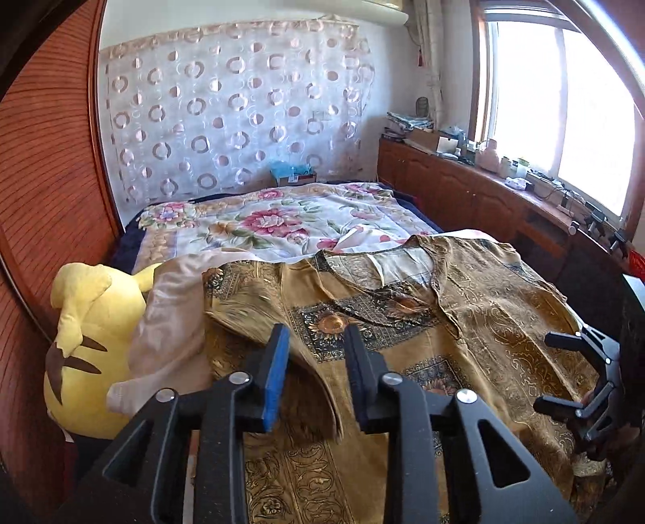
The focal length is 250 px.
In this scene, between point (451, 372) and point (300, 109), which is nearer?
point (451, 372)

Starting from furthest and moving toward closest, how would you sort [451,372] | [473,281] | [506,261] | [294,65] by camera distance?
1. [294,65]
2. [506,261]
3. [473,281]
4. [451,372]

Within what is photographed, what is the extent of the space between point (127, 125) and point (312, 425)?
2139mm

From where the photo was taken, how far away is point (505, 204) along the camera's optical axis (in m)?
1.063

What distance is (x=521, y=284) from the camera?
332 millimetres

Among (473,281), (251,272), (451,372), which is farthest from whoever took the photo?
(473,281)

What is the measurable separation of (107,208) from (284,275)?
1.049 m

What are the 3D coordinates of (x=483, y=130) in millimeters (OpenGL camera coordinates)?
(1326, 1116, -1406)

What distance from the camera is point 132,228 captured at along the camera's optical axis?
90.5 centimetres

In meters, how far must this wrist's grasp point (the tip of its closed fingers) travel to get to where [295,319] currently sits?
0.156

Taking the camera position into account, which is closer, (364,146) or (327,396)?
(327,396)

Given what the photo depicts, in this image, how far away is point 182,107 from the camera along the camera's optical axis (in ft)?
4.392

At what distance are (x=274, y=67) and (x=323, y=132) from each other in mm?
697

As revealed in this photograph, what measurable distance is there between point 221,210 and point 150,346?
1045 millimetres

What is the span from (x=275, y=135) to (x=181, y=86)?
87.3cm

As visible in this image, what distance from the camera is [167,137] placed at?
1428mm

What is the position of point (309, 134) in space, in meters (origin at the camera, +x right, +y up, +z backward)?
(-0.054, 1.110, -1.818)

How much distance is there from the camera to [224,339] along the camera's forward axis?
8.77 inches

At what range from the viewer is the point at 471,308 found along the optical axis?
11.28 inches

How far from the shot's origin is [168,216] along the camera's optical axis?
1036 mm

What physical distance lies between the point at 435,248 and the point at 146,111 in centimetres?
202.9

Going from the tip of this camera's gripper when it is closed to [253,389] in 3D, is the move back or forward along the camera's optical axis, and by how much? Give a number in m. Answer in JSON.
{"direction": "back", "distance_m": 0.056}

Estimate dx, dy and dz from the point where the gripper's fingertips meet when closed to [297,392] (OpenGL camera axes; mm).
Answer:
(-16, -74, -74)

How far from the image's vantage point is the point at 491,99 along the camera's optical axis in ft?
3.992

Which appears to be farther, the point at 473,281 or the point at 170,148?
the point at 170,148

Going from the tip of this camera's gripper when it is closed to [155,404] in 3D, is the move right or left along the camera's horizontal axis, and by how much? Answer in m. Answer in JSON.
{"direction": "left", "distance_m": 0.052}

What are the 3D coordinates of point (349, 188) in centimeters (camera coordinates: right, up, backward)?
(19.6, 49.5, -142.3)
